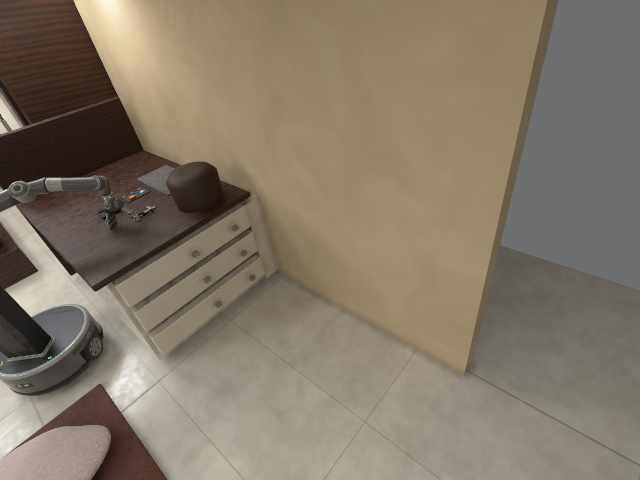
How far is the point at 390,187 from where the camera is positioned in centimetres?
163.1

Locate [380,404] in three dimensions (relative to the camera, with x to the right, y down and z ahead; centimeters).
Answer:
(33.8, 92.0, 197.0)

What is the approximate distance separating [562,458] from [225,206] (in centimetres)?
224.3

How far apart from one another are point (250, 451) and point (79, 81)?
3.117 m

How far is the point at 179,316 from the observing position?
89.39 inches

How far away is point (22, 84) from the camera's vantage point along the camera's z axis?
266.9cm

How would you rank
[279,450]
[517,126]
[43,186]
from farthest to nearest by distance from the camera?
[43,186]
[279,450]
[517,126]

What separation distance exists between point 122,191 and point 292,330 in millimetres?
1647

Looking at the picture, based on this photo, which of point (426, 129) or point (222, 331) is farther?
point (222, 331)

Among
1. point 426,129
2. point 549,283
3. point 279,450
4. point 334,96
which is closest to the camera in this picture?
point 426,129

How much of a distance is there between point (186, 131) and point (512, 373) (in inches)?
107.08

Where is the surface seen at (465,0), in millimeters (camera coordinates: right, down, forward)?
(432, -710, 1045)

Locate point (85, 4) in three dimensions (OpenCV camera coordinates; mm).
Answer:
(-1754, -1762, 2635)

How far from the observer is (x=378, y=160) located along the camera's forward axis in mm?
1592

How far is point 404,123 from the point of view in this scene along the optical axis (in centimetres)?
140.2

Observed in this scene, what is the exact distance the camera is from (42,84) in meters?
2.755

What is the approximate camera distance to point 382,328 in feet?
7.692

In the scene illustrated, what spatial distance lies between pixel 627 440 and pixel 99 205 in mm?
3384

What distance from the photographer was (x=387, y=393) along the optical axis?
201.4 centimetres

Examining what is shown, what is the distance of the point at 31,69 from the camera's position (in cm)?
267.9

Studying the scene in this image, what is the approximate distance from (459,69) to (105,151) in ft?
9.878

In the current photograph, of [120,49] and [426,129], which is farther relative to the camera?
[120,49]
